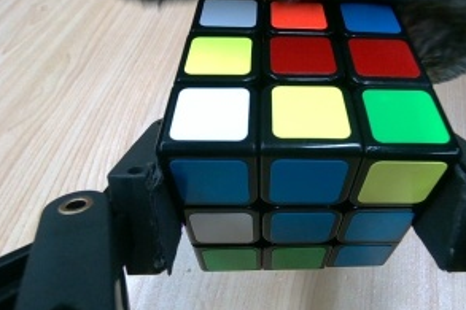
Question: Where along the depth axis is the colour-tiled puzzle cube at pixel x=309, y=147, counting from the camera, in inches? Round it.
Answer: 3

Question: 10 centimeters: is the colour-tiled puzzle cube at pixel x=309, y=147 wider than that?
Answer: No

